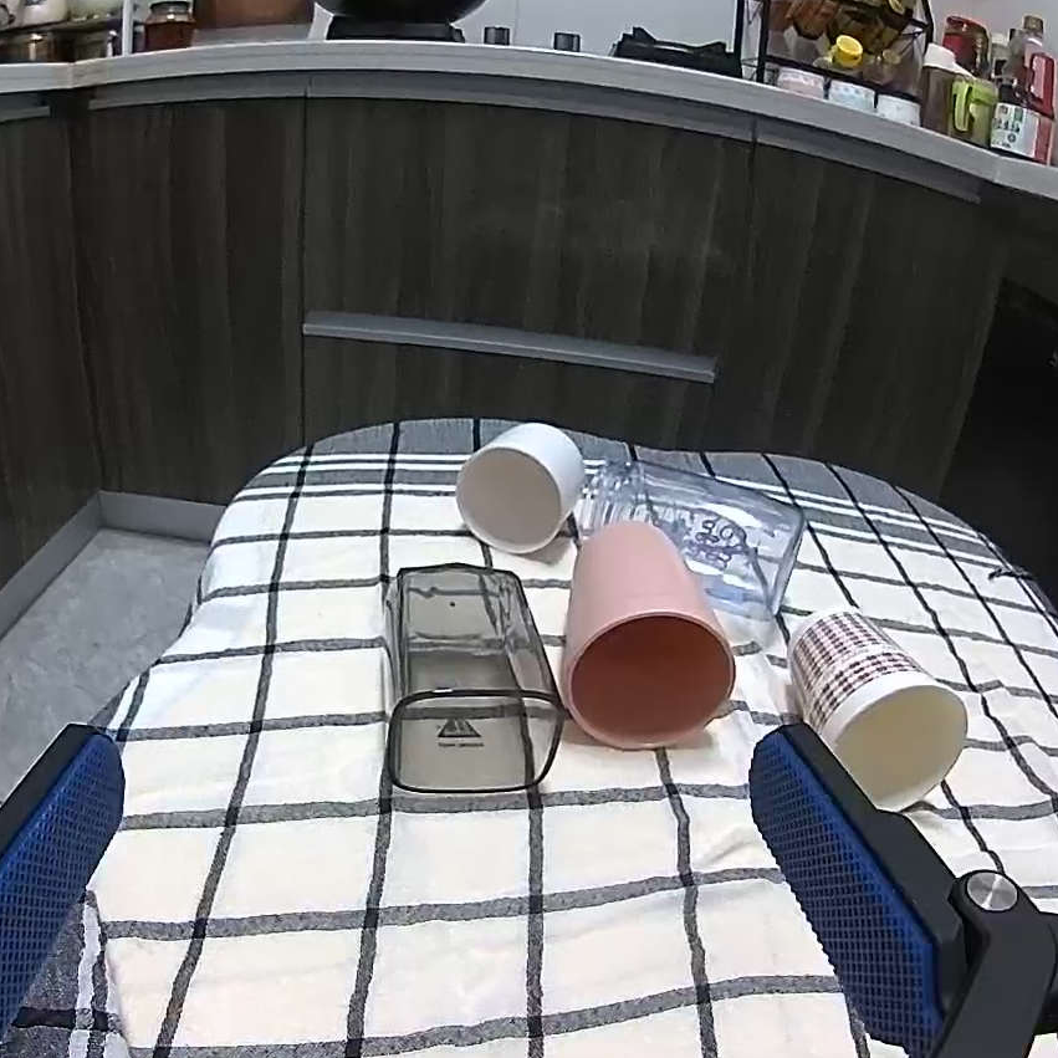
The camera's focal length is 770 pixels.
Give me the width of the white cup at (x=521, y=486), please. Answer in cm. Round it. 8 cm
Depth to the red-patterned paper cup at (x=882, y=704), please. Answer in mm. 264 mm
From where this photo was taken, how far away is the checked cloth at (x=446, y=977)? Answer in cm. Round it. 22 cm
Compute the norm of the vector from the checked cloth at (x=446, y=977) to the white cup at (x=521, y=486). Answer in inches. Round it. 11 in
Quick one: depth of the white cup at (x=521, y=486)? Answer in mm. 444 mm
